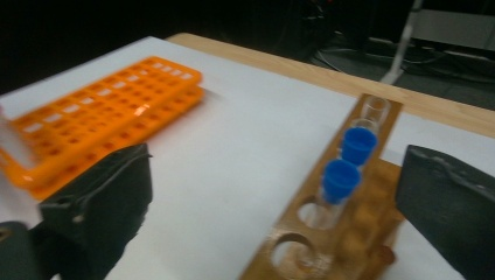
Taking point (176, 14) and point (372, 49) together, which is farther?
point (372, 49)

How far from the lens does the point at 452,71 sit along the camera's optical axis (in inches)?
61.48

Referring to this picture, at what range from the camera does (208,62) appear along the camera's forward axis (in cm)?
49.3

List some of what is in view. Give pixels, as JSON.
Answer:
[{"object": "wooden rack", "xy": [350, 232]}]

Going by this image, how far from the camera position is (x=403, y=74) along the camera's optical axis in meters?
1.591

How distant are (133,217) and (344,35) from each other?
2089 millimetres

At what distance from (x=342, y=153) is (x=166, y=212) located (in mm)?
187

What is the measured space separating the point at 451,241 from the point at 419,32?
5.570ft

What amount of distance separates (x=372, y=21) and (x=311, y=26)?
394 millimetres

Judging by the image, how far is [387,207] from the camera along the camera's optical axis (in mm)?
220

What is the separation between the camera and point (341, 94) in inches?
15.00

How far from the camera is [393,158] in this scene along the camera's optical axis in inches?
11.01

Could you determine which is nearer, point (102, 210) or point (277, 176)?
point (102, 210)

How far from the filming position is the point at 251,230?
0.756 feet

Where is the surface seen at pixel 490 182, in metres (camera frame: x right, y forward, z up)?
(0.060, 0.062, -0.011)

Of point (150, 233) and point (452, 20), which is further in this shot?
point (452, 20)

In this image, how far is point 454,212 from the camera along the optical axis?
6.6 cm

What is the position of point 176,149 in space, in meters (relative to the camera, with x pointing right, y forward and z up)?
(-0.088, 0.318, -0.012)
